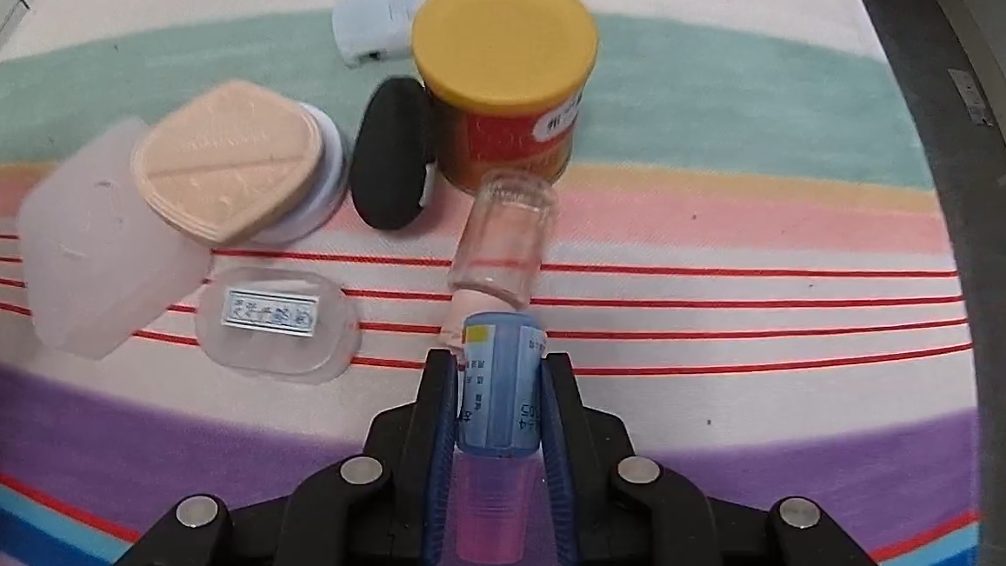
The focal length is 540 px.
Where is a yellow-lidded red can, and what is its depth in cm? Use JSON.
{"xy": [504, 49], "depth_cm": 15.3}
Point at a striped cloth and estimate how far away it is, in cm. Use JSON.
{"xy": [750, 289], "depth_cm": 17.9}
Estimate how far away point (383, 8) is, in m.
0.234
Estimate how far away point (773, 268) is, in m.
0.181
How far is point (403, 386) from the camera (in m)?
0.171
